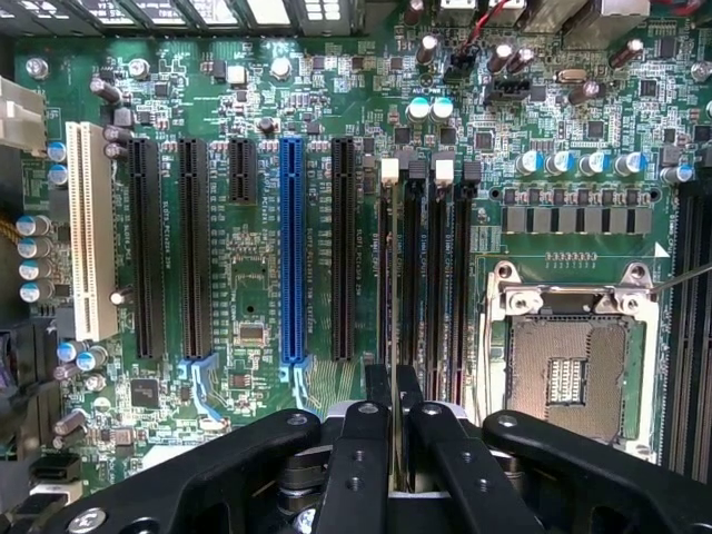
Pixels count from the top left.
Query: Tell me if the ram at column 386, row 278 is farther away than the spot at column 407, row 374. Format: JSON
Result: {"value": true}
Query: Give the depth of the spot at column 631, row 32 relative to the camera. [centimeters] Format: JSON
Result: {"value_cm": 17.4}
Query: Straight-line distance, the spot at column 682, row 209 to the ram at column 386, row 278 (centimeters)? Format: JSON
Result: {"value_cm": 12.6}
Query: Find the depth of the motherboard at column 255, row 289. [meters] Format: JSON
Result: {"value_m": 0.186}
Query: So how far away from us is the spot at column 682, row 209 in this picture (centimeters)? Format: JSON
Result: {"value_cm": 17.9}
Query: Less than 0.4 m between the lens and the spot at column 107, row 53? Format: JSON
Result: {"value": true}
